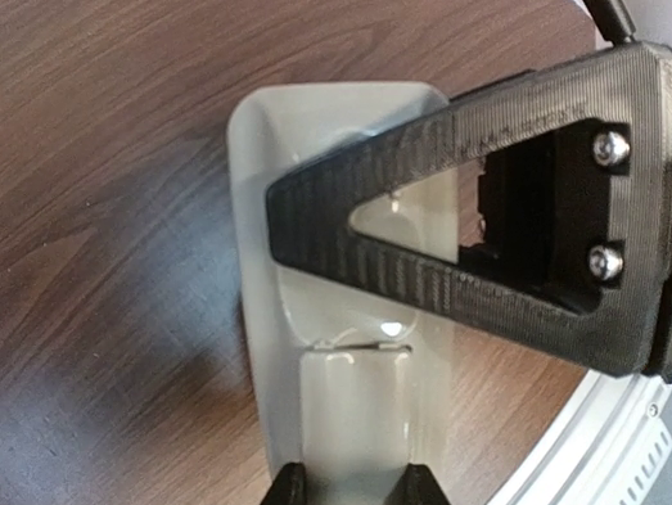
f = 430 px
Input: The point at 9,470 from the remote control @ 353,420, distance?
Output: I'd say 215 mm.
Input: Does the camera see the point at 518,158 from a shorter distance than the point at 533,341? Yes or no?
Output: no
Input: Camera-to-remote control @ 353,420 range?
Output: Roughly 86 mm from the viewpoint.
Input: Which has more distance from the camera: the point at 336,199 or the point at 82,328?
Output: My answer is the point at 82,328.
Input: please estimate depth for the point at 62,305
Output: 196 mm from the camera.
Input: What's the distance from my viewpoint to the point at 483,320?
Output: 75 mm.
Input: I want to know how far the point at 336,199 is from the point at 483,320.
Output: That's roughly 35 mm.
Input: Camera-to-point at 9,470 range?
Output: The depth is 167 mm.
